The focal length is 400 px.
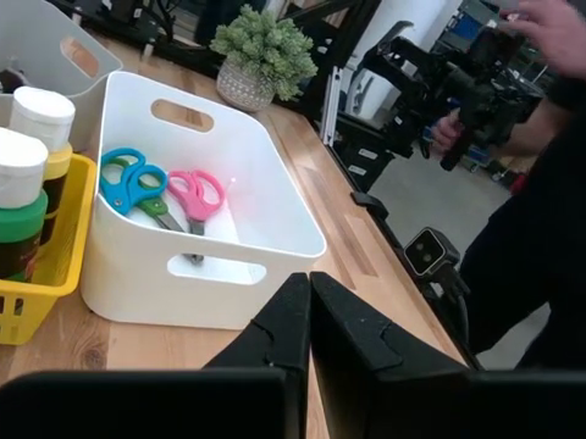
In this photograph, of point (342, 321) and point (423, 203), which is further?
point (423, 203)

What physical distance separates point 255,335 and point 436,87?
852 millimetres

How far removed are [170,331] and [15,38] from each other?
321 mm

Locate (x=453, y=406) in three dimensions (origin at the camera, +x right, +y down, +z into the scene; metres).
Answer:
(0.015, 0.018, 0.038)

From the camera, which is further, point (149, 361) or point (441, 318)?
point (441, 318)

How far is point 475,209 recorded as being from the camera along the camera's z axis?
4076mm

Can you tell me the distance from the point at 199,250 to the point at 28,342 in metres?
0.100

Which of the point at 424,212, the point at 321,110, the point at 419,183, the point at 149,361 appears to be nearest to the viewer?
the point at 149,361

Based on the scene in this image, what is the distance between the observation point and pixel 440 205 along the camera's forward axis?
141.35 inches

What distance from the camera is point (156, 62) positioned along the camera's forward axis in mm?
615

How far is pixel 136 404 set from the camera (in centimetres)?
3.4

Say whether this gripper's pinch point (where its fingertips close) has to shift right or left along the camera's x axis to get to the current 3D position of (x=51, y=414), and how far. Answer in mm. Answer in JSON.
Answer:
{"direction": "left", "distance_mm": 27}

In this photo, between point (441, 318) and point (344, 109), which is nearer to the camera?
point (441, 318)

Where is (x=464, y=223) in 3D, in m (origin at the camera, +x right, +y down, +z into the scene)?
(1.500, 0.038, 3.519)

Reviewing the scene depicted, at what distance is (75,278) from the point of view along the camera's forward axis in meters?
0.172

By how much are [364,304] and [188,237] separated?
5.10 inches

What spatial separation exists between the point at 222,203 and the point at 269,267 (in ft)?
0.521

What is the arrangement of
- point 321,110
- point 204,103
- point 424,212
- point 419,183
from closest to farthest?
point 204,103 → point 321,110 → point 424,212 → point 419,183

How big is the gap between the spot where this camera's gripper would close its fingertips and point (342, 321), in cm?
3.4

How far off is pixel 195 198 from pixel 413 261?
26.0 cm

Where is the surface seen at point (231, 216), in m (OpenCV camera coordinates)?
(-0.058, -0.003, 0.369)

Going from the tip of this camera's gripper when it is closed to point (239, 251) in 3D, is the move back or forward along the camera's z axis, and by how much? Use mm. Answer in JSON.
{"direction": "forward", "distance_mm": 103}

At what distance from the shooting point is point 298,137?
2.152 feet

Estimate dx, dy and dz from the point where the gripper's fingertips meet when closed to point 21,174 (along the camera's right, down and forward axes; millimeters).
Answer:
(-111, -38, 39)

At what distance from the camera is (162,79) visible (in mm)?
570

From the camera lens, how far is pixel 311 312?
0.086 meters

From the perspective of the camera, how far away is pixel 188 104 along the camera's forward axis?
1.139 feet
